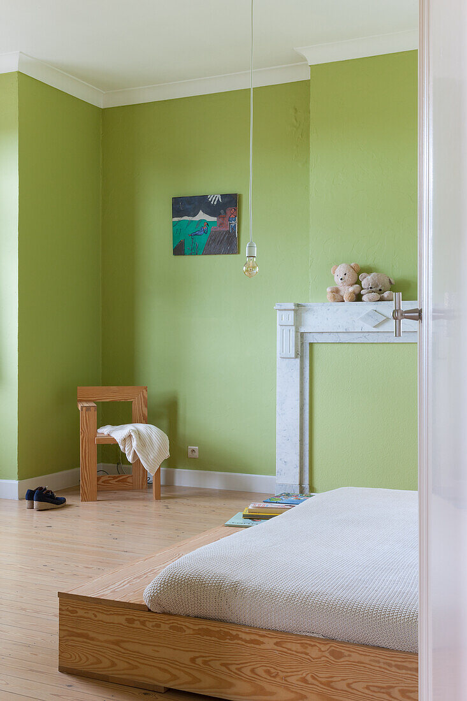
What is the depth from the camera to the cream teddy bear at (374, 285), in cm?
425.8
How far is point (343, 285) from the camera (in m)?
4.336
